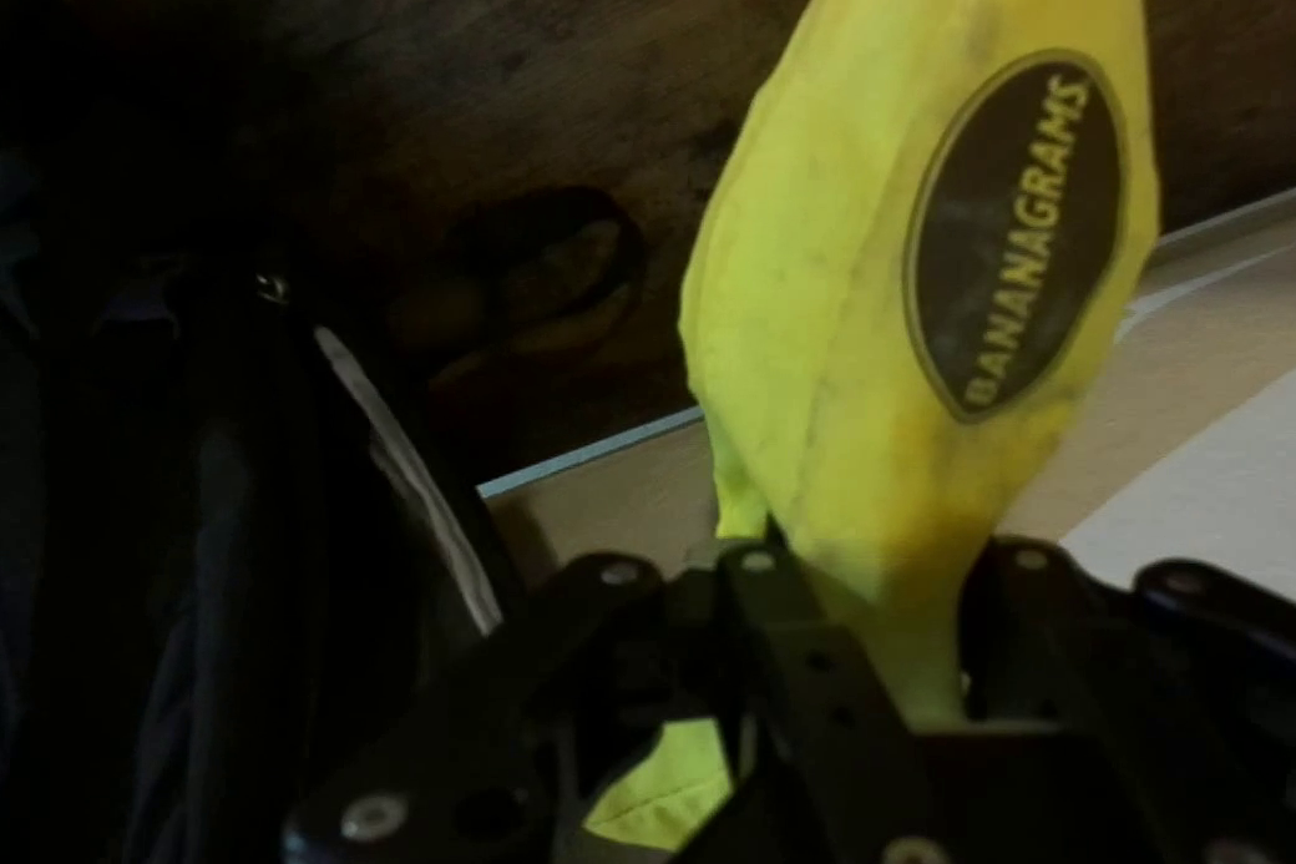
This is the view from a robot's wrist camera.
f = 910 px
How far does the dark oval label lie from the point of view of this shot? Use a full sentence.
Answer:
Along the camera's viewing axis, the dark oval label is 0.122 m out.
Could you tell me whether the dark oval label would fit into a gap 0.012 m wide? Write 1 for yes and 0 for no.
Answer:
0
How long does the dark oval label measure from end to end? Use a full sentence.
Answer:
Judging from the image, the dark oval label is about 0.044 m long.
